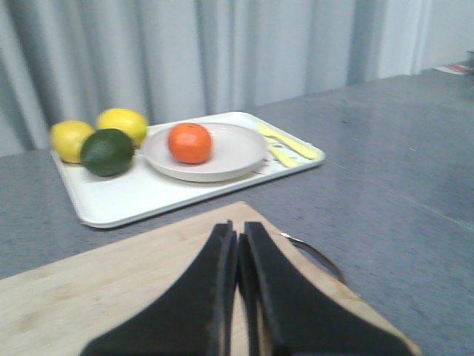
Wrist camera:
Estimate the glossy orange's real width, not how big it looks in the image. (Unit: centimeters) around 6.4 centimetres
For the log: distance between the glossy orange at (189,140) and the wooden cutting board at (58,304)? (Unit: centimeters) around 28.3 centimetres
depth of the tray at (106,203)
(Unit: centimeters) around 46.7 centimetres
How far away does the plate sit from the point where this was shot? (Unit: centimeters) around 62.8 centimetres
